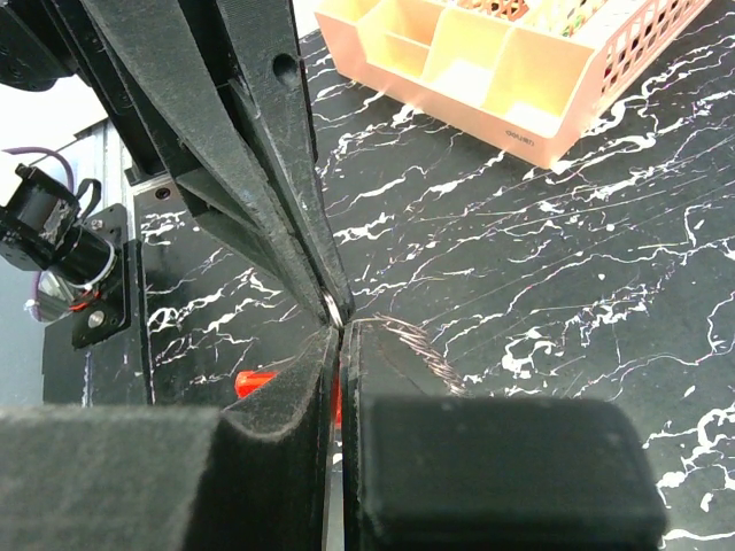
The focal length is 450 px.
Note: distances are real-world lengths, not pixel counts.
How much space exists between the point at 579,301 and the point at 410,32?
351 millimetres

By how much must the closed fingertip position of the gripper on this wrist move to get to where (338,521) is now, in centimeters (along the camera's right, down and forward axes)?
(-1.4, 16.0, 17.8)

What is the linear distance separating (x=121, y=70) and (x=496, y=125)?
0.373 meters

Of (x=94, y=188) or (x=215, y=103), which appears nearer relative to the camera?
(x=215, y=103)

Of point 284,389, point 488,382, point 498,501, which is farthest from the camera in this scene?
point 488,382

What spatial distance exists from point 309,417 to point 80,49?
126mm

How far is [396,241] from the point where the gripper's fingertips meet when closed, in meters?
0.295

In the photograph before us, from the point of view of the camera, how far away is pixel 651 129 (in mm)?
416

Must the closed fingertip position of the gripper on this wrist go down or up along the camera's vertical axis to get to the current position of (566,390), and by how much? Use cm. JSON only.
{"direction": "down", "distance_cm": 6.5}

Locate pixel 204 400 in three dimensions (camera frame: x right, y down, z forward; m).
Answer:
(-0.150, 0.111, 0.414)

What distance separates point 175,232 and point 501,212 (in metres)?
0.374

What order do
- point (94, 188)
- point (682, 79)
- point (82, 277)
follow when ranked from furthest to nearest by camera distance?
point (94, 188), point (82, 277), point (682, 79)

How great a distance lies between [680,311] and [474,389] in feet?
0.534

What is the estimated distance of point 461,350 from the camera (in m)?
0.367

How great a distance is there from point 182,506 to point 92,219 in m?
0.659

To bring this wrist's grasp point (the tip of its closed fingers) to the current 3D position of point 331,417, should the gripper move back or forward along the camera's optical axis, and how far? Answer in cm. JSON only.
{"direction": "back", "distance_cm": 3.5}

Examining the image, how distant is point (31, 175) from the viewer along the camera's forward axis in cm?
42.2

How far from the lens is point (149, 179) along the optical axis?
6.97 inches

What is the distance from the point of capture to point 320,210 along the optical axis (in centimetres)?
14.3

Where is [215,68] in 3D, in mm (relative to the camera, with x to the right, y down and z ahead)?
(-45, -62, 131)

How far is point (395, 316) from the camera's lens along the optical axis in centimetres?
40.0

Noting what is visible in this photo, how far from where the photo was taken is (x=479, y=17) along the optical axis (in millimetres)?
427

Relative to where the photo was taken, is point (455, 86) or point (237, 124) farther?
point (455, 86)

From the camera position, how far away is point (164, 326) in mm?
471

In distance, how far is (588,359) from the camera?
33.5 centimetres

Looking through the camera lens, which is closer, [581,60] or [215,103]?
[215,103]

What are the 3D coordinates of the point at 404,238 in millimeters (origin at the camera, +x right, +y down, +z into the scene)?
(35, -40, 437)
